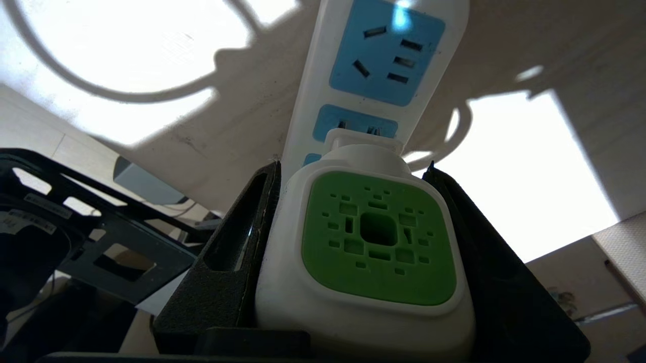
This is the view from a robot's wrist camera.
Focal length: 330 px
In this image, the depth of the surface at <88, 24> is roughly 5 inches.
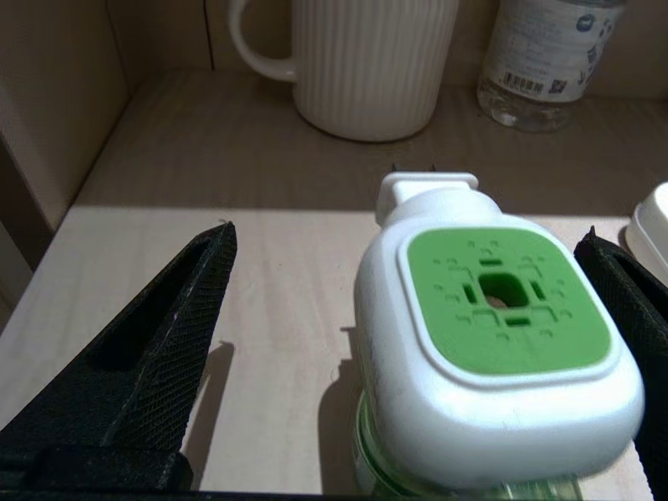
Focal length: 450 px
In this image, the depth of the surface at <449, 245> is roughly 3 inches.
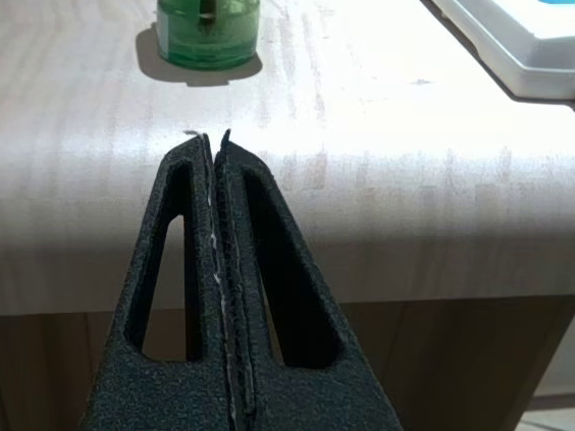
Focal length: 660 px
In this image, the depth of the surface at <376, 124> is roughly 10 inches.
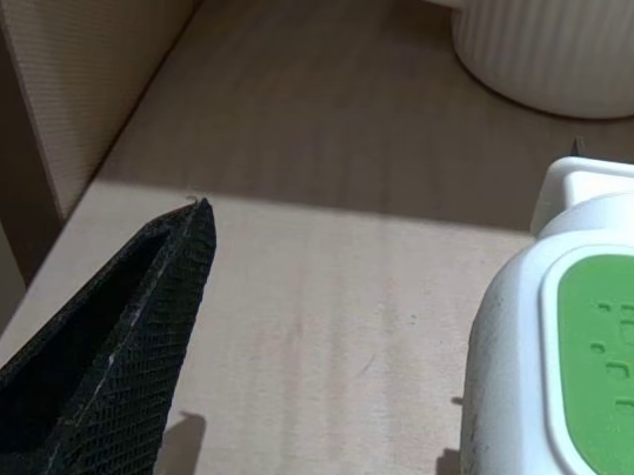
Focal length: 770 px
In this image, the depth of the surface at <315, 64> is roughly 11 inches.
